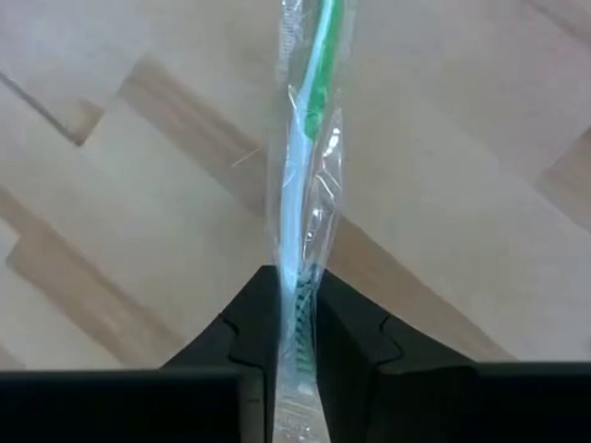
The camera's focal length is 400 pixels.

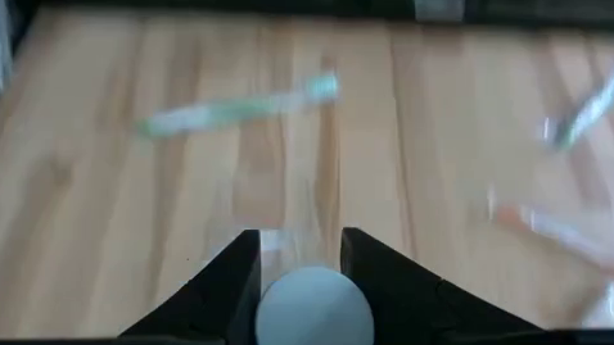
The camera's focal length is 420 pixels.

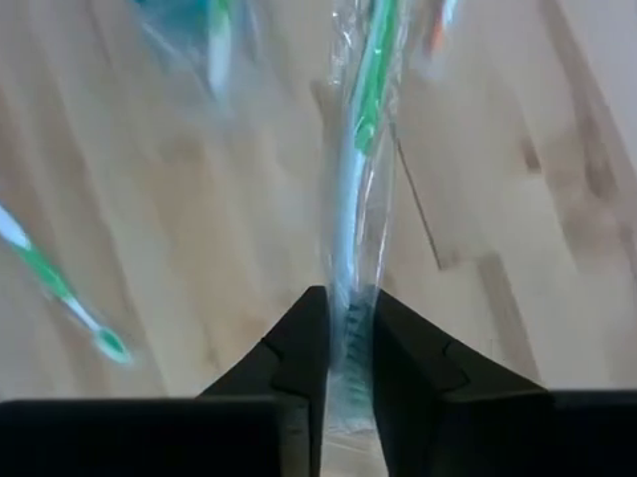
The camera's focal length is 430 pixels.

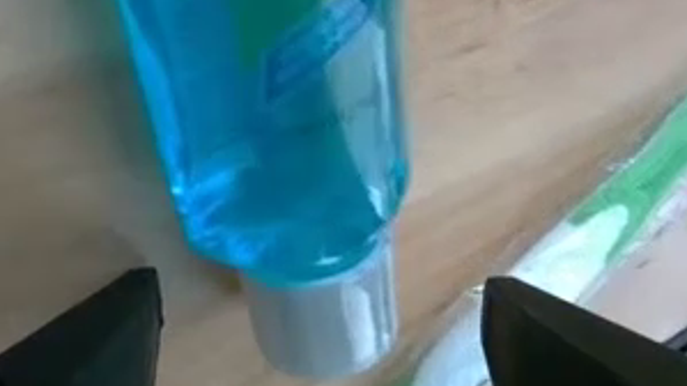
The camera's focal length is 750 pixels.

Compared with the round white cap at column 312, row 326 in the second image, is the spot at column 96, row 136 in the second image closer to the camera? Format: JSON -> {"estimate": false}
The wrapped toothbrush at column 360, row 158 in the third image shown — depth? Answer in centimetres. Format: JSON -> {"estimate_cm": 11.3}
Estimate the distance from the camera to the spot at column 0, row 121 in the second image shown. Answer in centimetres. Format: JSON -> {"estimate_cm": 34.9}
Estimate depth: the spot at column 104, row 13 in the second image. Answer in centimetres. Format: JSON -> {"estimate_cm": 43.2}
